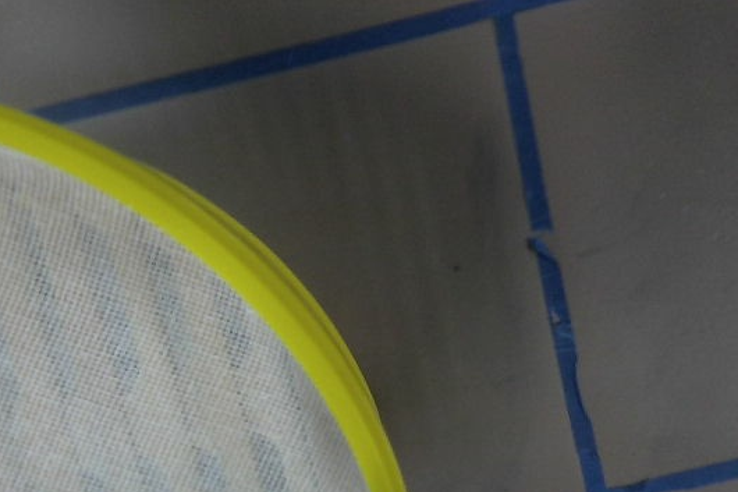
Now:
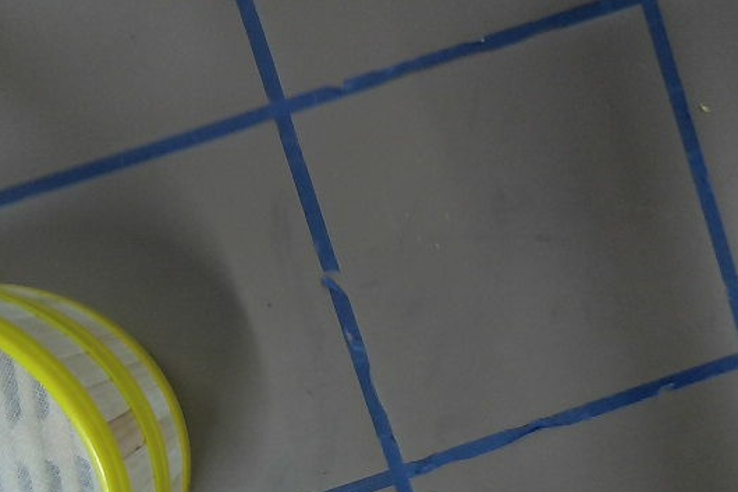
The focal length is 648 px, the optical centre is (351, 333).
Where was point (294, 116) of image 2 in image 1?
[518, 17]
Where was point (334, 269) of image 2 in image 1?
[547, 228]
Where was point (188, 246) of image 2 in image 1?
[361, 180]
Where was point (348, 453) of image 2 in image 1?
[537, 468]
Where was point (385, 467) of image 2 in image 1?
[581, 490]
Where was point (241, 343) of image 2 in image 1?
[415, 314]
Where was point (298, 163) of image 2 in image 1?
[516, 83]
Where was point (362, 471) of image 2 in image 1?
out of view
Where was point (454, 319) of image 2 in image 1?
[695, 308]
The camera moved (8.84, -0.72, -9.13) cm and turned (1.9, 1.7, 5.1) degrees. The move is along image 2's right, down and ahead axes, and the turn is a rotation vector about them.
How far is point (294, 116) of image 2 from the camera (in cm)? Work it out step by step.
In image 1: (518, 17)
Lens distortion: small
With the camera's turn undone = (518, 17) rotated by (-1.9, -1.7, -5.1) degrees = (468, 33)
Parallax in x = 468 - 294 = 174 px
Pixels from centre = 468 - 351 = 117 px
Depth = (focal length * move right - pixels from centre * move ahead) / parallax = (648 * 8.84 - 117 * (-9.13)) / 174 = (5728.32 - (-1068.21)) / 174 = 6796.53 / 174 = 39.1 cm
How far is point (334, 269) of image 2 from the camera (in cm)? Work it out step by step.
In image 1: (547, 228)
Lens distortion: small
With the camera's turn undone = (547, 228) rotated by (-1.9, -1.7, -5.1) degrees = (516, 235)
Parallax in x = 516 - 334 = 182 px
Pixels from centre = 516 - 351 = 165 px
Depth = (focal length * move right - pixels from centre * move ahead) / parallax = (648 * 8.84 - 165 * (-9.13)) / 182 = (5728.32 - (-1506.45)) / 182 = 7234.77 / 182 = 39.8 cm
